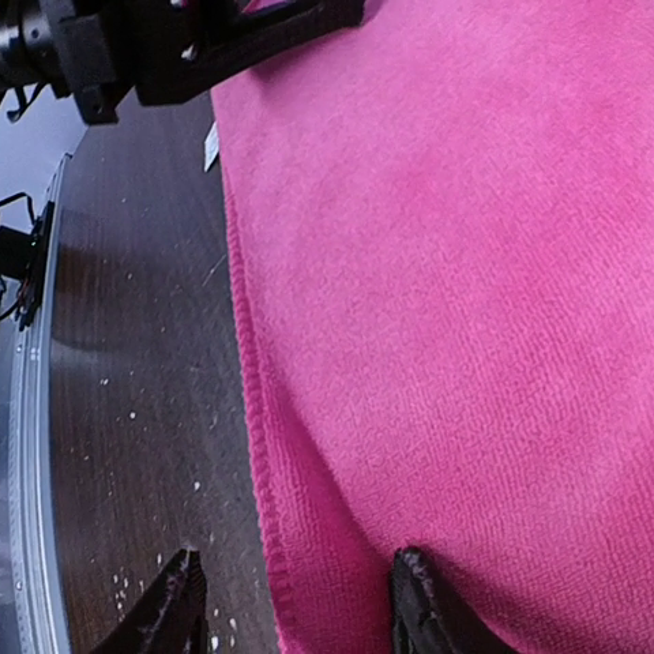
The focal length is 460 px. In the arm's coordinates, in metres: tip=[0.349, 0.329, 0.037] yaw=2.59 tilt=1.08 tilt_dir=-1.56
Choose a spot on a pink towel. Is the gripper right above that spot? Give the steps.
Pink towel: pixel (473, 184)
Going straight down, the gripper lands at: (330, 567)
Gap right in the picture ≈ 0.048 m
Gap up in the picture ≈ 0.087 m
Picture right, in the arm's axes = (cos(yaw), sin(yaw)) = (cos(2.59), sin(2.59)) = (-0.852, 0.524)
Picture up, in the arm's axes = (-sin(yaw), cos(yaw)) = (-0.524, -0.852)
Move = gap right × picture right + gap up × picture up = 0.048 × (-0.852, 0.524) + 0.087 × (-0.524, -0.852) = (-0.086, -0.049) m
New position = tip + move = (0.349, 0.329) + (-0.086, -0.049) = (0.263, 0.280) m
Length of the move = √((-0.086)² + (-0.049)²) = 0.099 m
Lined up (within 0.02 m)? 0.099 ≥ 0.02, so no
